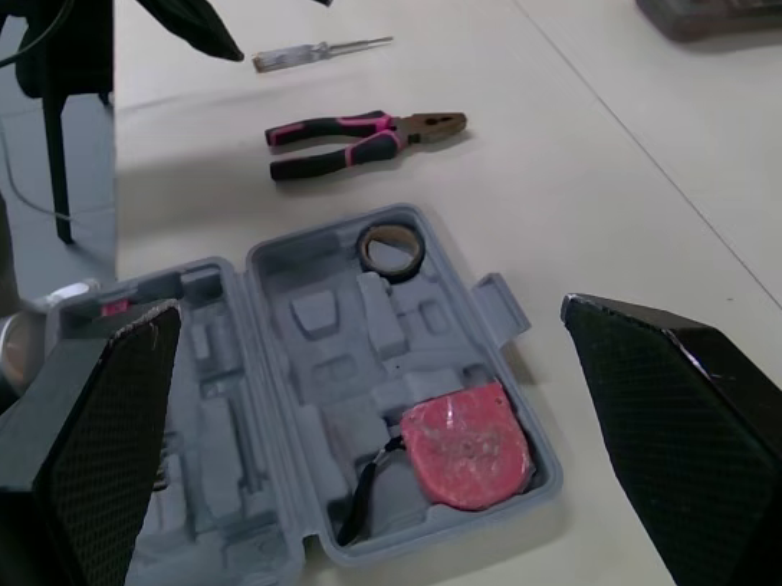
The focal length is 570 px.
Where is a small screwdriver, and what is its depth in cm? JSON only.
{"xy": [322, 52], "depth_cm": 50.6}
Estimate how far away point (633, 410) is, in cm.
8.2
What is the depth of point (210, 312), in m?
0.35
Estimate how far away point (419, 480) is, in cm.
28.0
